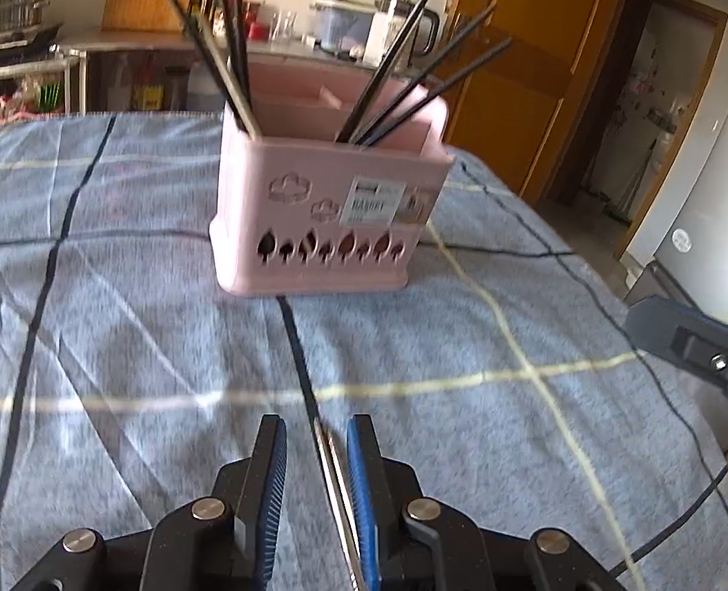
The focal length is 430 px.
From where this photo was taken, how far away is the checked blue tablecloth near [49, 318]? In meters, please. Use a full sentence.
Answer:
The checked blue tablecloth near [49, 318] sits 0.206 m from the camera.
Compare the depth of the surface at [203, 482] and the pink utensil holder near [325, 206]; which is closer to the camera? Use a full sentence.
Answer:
Between the surface at [203, 482] and the pink utensil holder near [325, 206], the one more in the foreground is the surface at [203, 482].
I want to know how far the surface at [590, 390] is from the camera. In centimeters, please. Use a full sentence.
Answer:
The depth of the surface at [590, 390] is 29.8 cm.
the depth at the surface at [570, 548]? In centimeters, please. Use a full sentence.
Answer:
The estimated depth of the surface at [570, 548] from the camera is 6.2 cm.
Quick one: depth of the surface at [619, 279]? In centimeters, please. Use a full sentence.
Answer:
Seen from the camera, the surface at [619, 279] lies at a depth of 237.8 cm.
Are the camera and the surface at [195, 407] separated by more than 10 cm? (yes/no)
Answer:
Yes.
